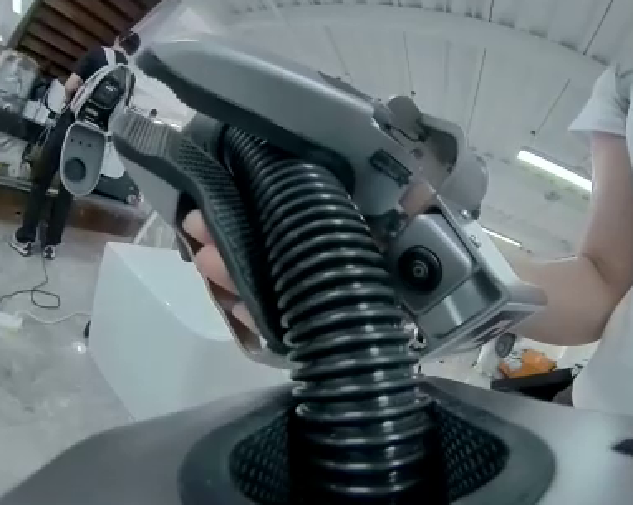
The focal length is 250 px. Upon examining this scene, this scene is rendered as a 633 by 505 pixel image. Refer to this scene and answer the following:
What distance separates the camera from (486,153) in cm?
273.4

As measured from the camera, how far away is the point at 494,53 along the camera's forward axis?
1.390 m

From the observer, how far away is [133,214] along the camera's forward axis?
277.1cm

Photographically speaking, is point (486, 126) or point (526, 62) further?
point (486, 126)

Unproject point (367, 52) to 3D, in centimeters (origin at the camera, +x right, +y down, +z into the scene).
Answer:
(45.0, -210.4, 219.1)

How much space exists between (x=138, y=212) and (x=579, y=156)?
16.694ft

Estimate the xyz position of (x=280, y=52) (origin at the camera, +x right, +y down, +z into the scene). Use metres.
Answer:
(-0.549, -2.601, 2.822)

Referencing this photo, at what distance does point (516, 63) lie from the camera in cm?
133.8

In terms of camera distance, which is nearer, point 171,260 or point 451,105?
point 171,260

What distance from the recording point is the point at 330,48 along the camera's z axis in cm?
239.3

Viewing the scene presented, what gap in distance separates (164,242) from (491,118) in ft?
11.422

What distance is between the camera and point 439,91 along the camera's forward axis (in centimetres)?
220.5

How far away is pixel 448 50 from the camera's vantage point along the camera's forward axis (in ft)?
5.384

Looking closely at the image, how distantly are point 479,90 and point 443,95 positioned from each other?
17.29 inches

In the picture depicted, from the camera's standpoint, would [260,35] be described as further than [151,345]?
Yes

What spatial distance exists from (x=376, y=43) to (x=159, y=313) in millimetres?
2773

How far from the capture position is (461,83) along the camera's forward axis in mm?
1922
